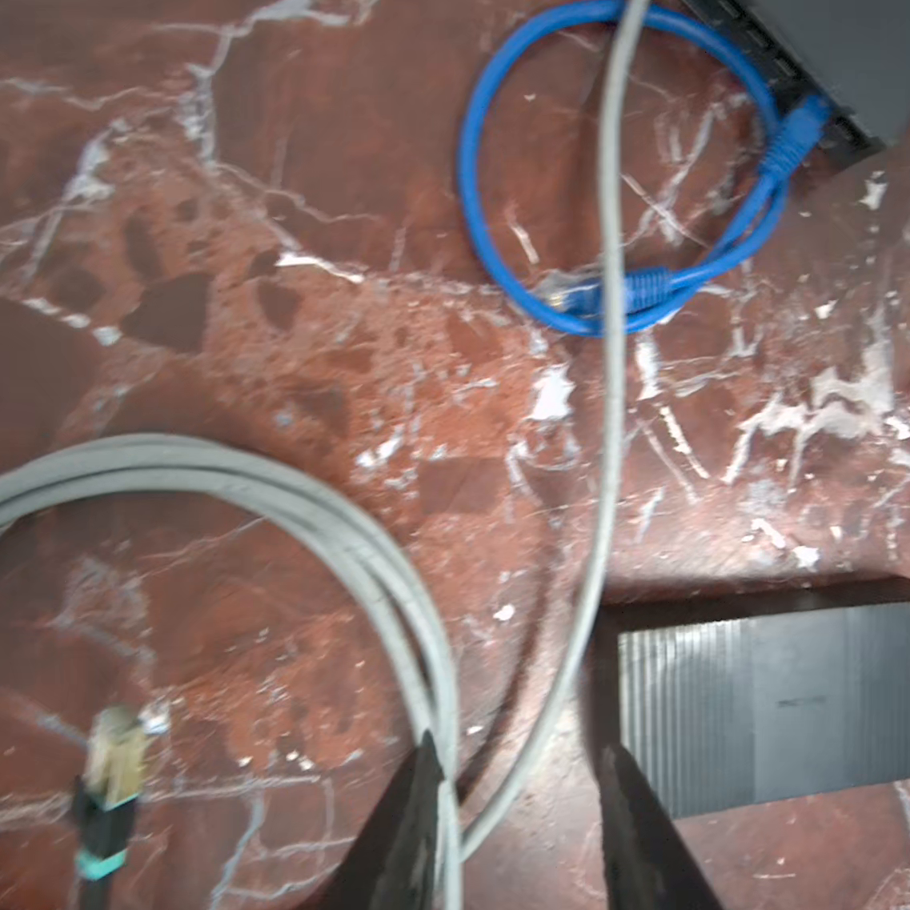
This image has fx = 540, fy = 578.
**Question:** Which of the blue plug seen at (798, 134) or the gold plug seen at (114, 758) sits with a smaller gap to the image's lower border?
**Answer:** the gold plug

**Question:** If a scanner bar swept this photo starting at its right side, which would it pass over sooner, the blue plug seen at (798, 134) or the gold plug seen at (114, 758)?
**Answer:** the blue plug

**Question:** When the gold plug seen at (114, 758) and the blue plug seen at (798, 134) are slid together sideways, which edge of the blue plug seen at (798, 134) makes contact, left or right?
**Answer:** left

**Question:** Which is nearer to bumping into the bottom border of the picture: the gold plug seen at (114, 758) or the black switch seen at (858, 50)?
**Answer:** the gold plug

